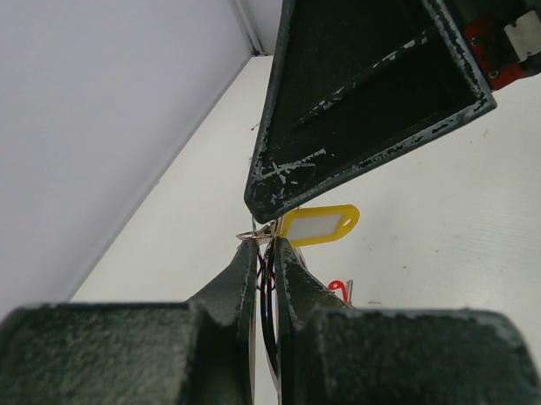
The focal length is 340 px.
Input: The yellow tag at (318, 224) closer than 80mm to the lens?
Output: No
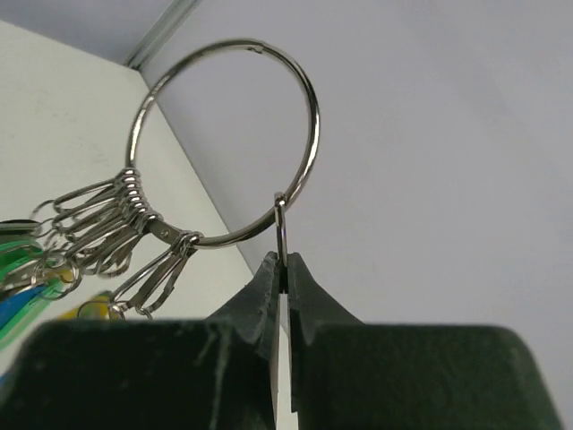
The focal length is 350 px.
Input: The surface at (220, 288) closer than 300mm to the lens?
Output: No
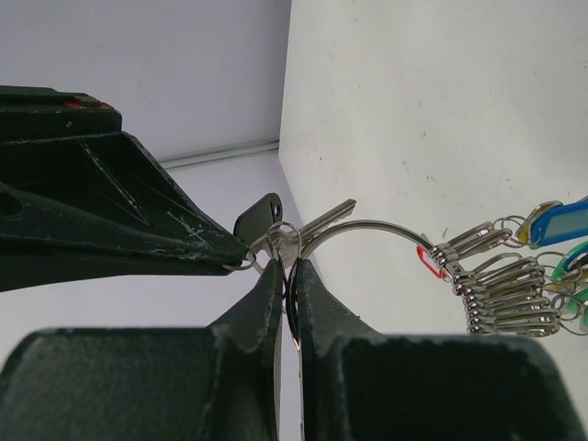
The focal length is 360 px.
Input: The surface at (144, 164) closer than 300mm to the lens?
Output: Yes
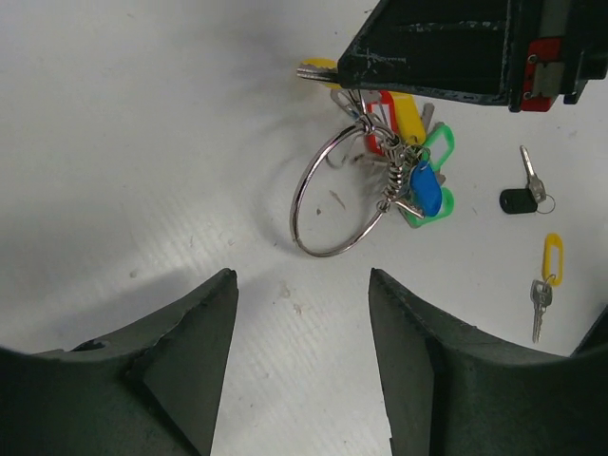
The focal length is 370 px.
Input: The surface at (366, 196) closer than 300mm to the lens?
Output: Yes
